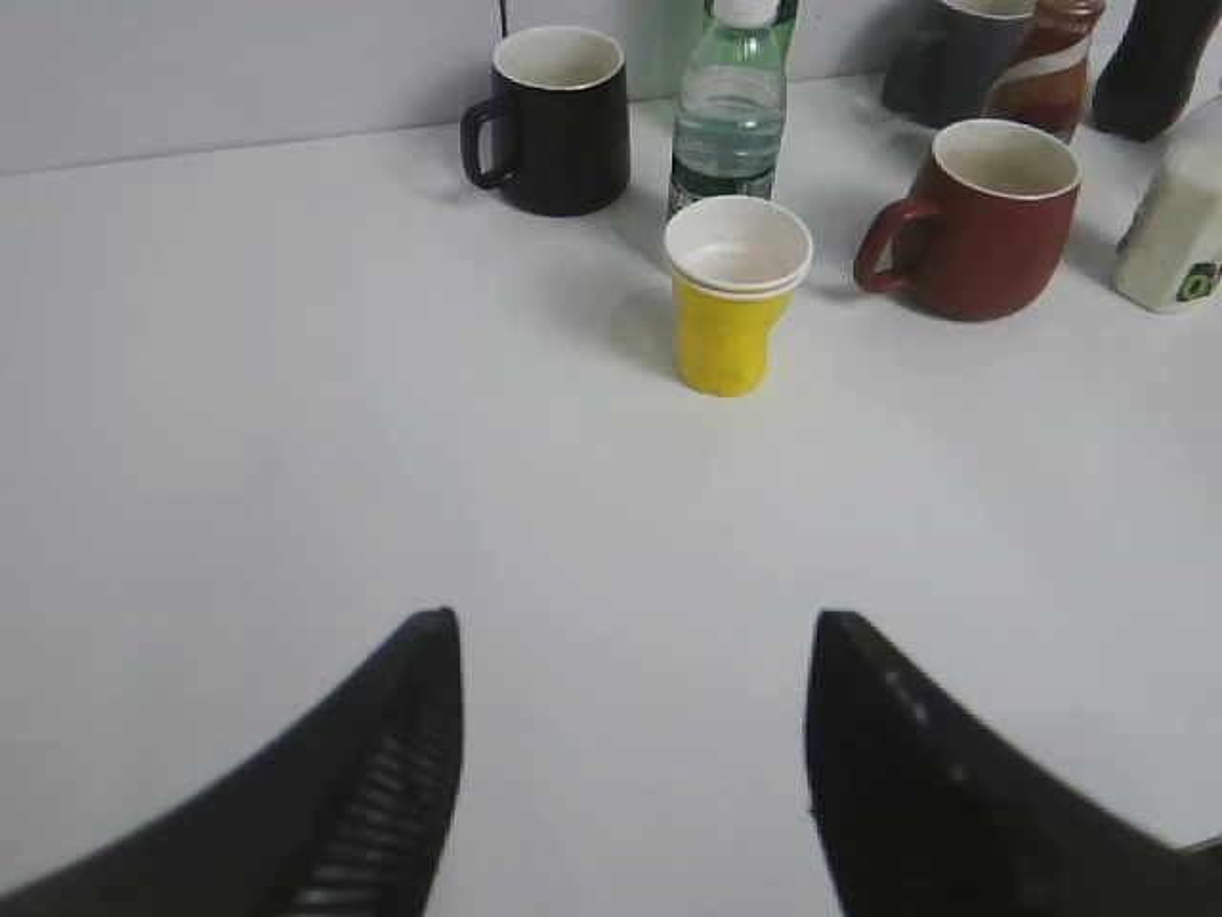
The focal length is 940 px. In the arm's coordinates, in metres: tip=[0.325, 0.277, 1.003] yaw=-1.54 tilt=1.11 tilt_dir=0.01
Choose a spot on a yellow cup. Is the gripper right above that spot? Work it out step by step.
Yellow cup: pixel (728, 243)
Spot straight below the gripper: below the picture
Gap right in the picture ≈ 0.064 m
Gap up in the picture ≈ 0.344 m
Picture right, in the arm's axes = (cos(yaw), sin(yaw)) = (cos(-1.54), sin(-1.54)) = (0.031, -1.000)
Picture up, in the arm's axes = (-sin(yaw), cos(yaw)) = (1.000, 0.031)
Move = gap right · picture right + gap up · picture up = 0.064 · (0.031, -1.000) + 0.344 · (1.000, 0.031) = (0.346, -0.053) m
Target = tip + move = (0.325, 0.277) + (0.346, -0.053) = (0.671, 0.224) m
Distance to move = √(0.346² + (-0.053)²) = 0.350 m
Lined up (within 0.02 m)? 0.350 ≥ 0.02, so no
